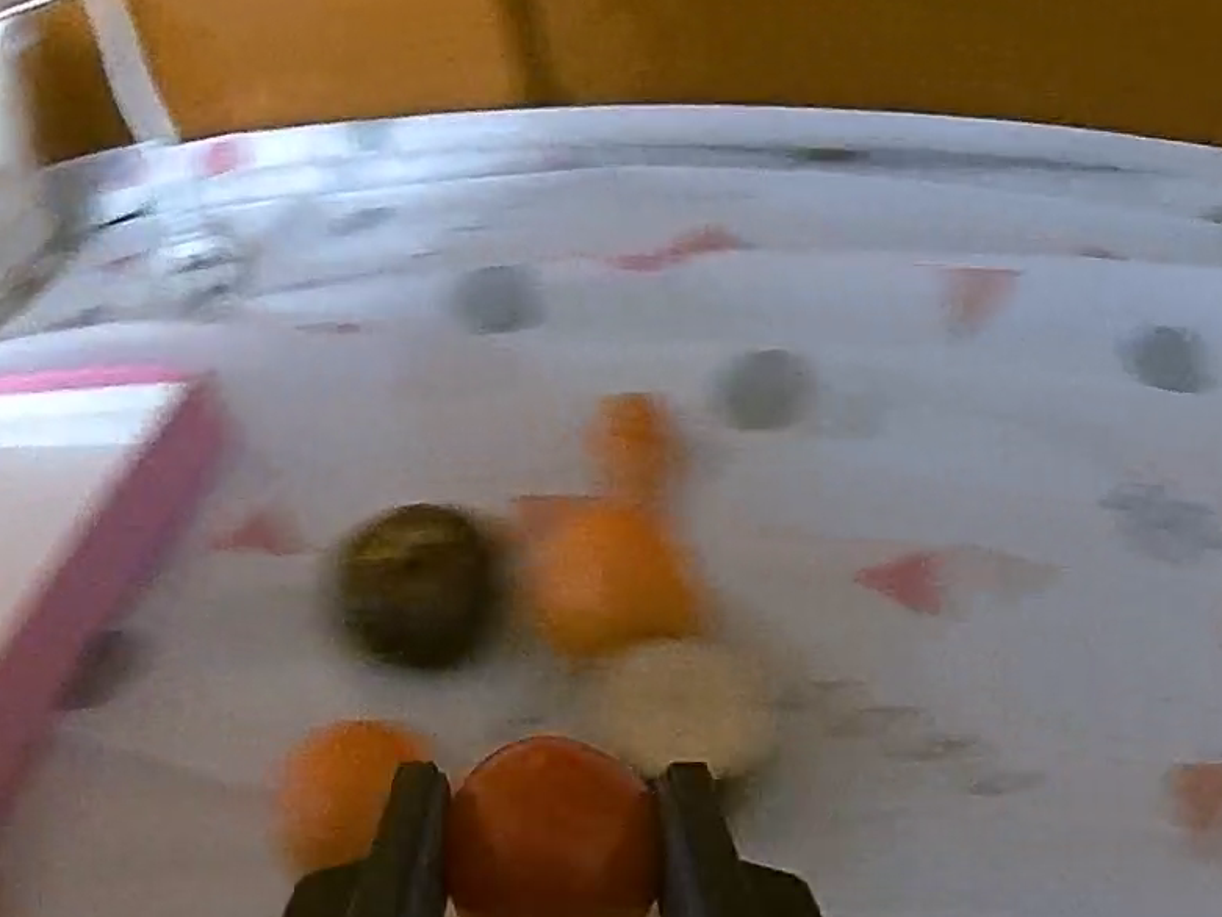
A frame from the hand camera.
A scanner reads this picture one horizontal line at a time, beginning with the top line. Which of the dark round fruit at (416,573) or the smooth orange at (548,827) does it reach first?
the dark round fruit
If you cut the picture in two and binned the half without the dark round fruit at (416,573), which half, right or left, did you bin?
right
